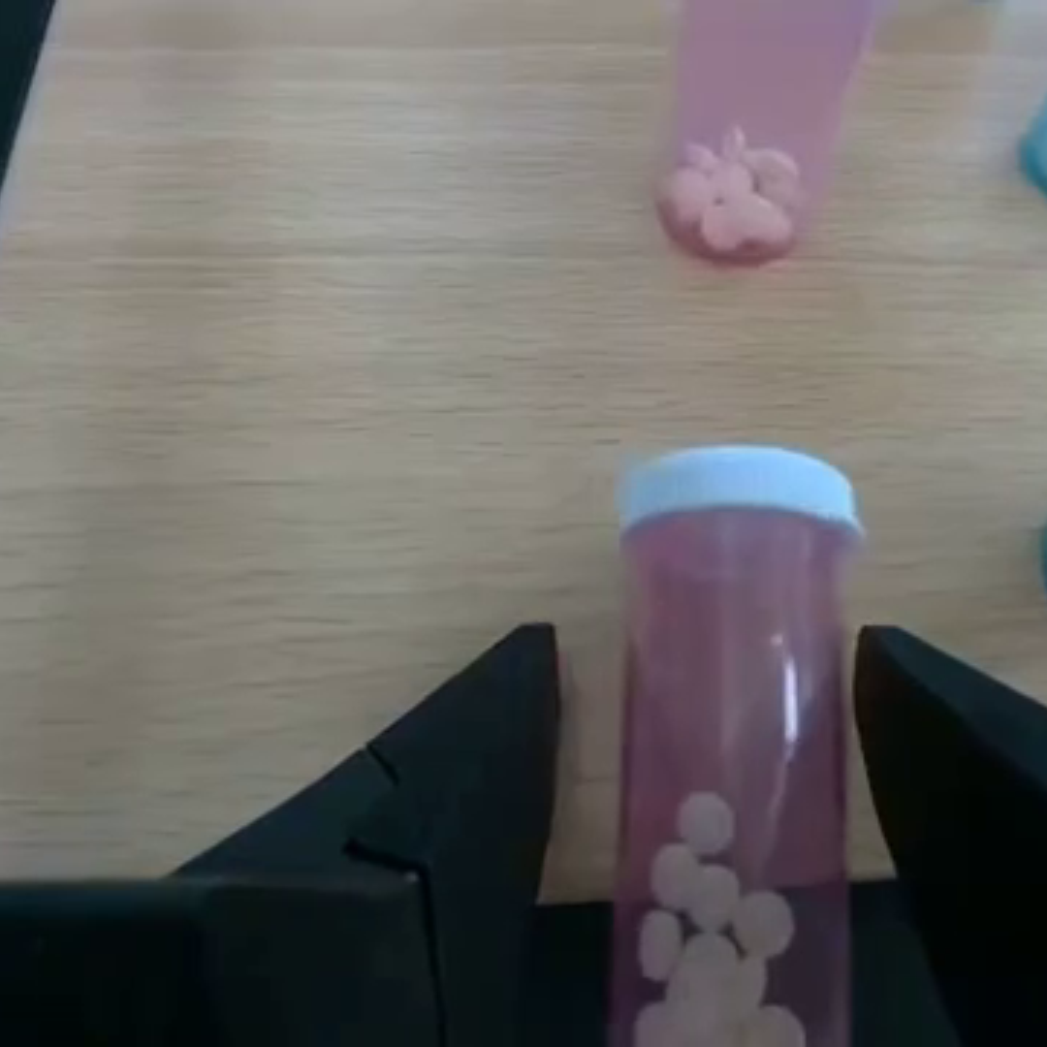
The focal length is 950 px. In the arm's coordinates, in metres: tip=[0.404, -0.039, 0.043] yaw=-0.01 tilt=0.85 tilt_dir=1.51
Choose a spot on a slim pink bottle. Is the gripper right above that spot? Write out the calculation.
Slim pink bottle: at (728, 743)
Where the gripper would land: (730, 677)
Offset right in the image ~ -0.003 m
Offset up in the image ~ -0.011 m
Image right, in the arm's axes = (cos(yaw), sin(yaw)) = (cos(-0.01), sin(-0.01)) = (1.000, -0.010)
Image up, in the arm's axes = (-sin(yaw), cos(yaw)) = (0.010, 1.000)
Move = offset right * image right + offset up * image up = -0.003 * (1.000, -0.010) + (-0.011) * (0.010, 1.000) = (-0.003, -0.011) m
New position = tip + move = (0.404, -0.039) + (-0.003, -0.011) = (0.401, -0.050) m
Length of the move = sqrt((-0.003)**2 + (-0.011)**2) = 0.011 m
Lined up (within 0.02 m)? 0.011 < 0.02, so yes
